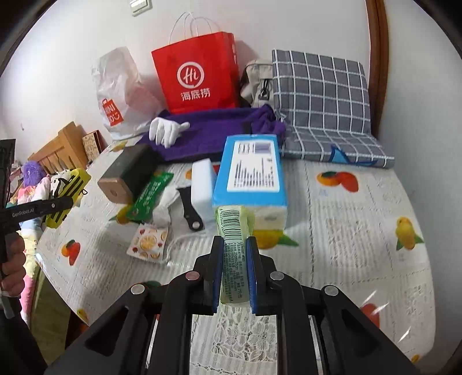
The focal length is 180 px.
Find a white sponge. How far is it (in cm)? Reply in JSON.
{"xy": [201, 187], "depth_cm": 23.1}
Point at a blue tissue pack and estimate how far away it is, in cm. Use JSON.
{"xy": [251, 176], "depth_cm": 22.7}
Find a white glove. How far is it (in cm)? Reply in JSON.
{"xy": [165, 131], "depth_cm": 40.8}
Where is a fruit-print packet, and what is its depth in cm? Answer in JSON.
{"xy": [148, 242], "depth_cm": 23.4}
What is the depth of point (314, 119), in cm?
37.9
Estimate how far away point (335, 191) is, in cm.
26.4
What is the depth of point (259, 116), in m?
0.42
